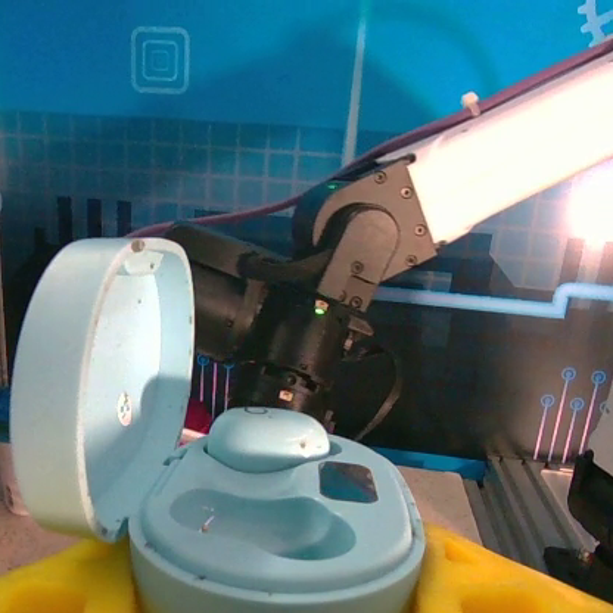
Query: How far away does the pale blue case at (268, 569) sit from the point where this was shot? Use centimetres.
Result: 6.2
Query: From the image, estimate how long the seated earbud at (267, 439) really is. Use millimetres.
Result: 20
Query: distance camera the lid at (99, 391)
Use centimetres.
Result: 8.2
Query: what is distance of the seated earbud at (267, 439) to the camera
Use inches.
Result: 3.5
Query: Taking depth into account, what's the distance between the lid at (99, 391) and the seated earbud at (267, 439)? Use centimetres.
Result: 2.6
